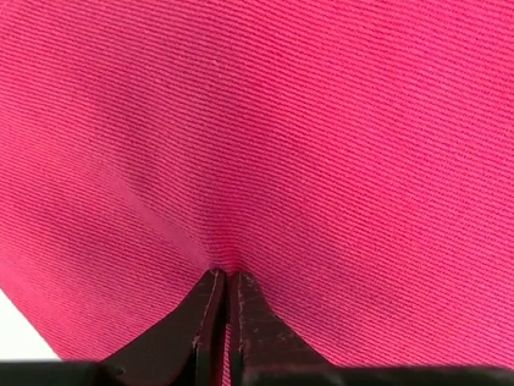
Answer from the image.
[request] For alignment with the fabric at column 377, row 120, would you move the gripper left or right?
[reply] right
[request] In the approach direction, what's the distance between the fingertips and the fabric, in centimeters? Number only.
[reply] 2.0
